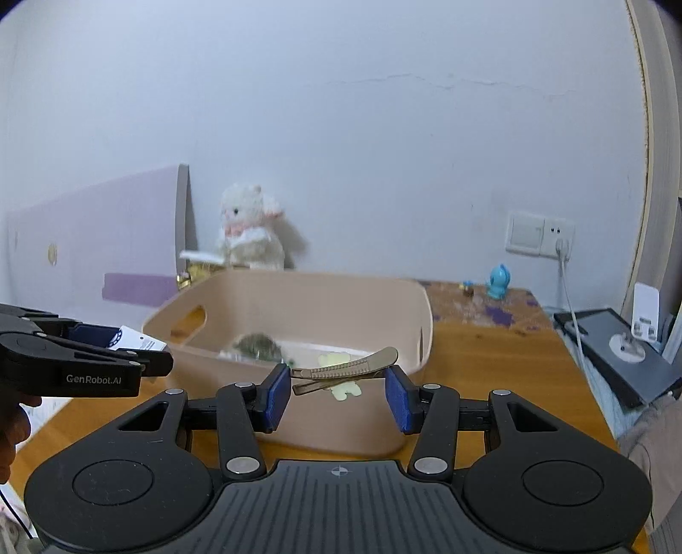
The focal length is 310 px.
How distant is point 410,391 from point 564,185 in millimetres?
705

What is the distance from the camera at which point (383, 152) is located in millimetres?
616

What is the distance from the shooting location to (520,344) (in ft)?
1.51

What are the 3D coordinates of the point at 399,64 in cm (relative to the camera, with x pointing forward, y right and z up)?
(52.3, 12.4, 49.1)

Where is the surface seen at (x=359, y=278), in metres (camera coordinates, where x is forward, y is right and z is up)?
(0.412, 0.026, 0.029)

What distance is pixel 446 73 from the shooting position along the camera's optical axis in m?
0.51

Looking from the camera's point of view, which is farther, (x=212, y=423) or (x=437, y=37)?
(x=437, y=37)

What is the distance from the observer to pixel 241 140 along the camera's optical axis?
0.67m

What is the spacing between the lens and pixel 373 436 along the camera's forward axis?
265 mm

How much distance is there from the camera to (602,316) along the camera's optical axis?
1.867 ft

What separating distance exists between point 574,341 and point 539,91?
0.54 meters

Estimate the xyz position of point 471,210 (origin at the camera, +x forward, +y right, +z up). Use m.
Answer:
(0.625, 0.283, 0.193)

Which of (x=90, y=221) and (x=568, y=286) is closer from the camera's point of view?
(x=568, y=286)

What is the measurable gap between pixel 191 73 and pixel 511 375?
95.4cm

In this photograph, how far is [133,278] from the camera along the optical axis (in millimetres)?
784

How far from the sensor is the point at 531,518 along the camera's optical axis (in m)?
0.04

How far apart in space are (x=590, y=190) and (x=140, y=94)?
1202 mm

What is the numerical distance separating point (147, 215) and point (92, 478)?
2.867 feet

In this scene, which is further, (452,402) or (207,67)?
(207,67)

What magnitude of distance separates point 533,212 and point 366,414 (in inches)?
23.59

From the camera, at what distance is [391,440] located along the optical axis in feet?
0.89

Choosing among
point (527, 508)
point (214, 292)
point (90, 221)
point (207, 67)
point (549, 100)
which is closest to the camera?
point (527, 508)

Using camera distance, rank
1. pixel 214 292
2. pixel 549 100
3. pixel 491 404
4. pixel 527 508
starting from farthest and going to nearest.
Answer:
pixel 549 100, pixel 214 292, pixel 491 404, pixel 527 508
